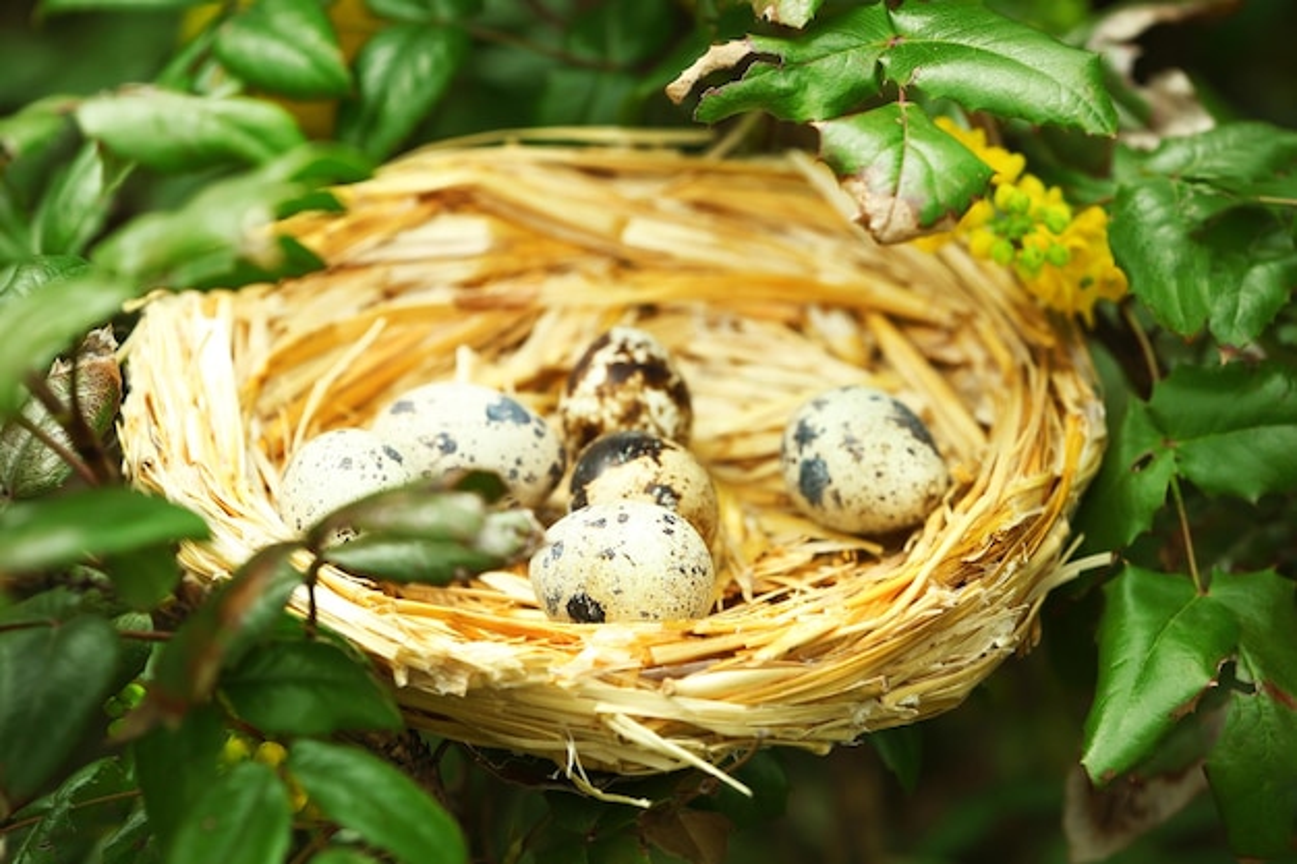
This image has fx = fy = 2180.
- The speckled quail egg near (x=475, y=438) is how far from the yellow flower near (x=1036, y=233)? Reply in plain English.
- Straight-line distance, the yellow flower near (x=1036, y=233) to the speckled quail egg near (x=475, y=438): 10.5 cm.
- Ranking the speckled quail egg near (x=475, y=438) and the point at (x=38, y=69) by distance from the camera, which comes out farther? Answer in a sentence.
- In terms of distance to the camera, between the speckled quail egg near (x=475, y=438) and the point at (x=38, y=69) the larger belongs to the point at (x=38, y=69).
- Please report the distance between the lens and the yellow flower near (x=1036, y=233). Answer in a sentence.
- The yellow flower near (x=1036, y=233) has a depth from the camera of 37.7 cm.
- How long would a straight line from the point at (x=997, y=508) to the point at (x=753, y=490) be? Answer in a sentence.
- The segment joining the point at (x=997, y=508) and the point at (x=753, y=490) has a length of 7.0 cm.
- distance camera the point at (x=997, y=508)
Answer in a sentence.
- Looking through the camera, the point at (x=997, y=508) is about 36.3 cm away.
